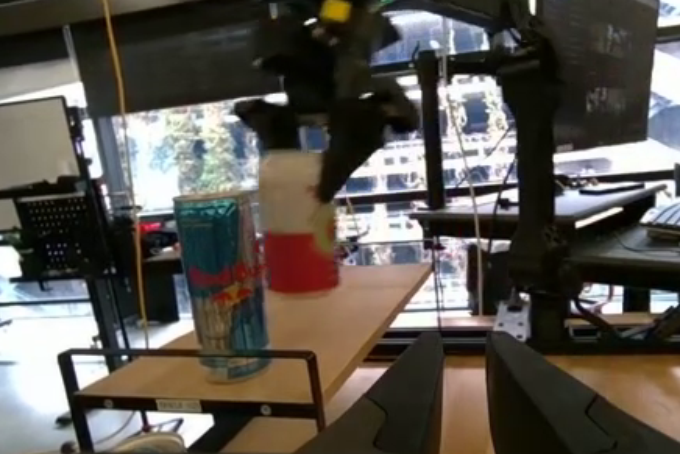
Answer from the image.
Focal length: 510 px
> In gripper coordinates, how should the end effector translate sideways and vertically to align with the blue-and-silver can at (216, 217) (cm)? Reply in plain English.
The in-plane displacement from the gripper axis to the blue-and-silver can at (216, 217) amounts to 14.4 cm to the left and 3.1 cm down.
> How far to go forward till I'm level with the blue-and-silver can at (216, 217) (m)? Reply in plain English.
In the gripper's forward direction, the gap from the tips to the blue-and-silver can at (216, 217) measures 0.234 m.
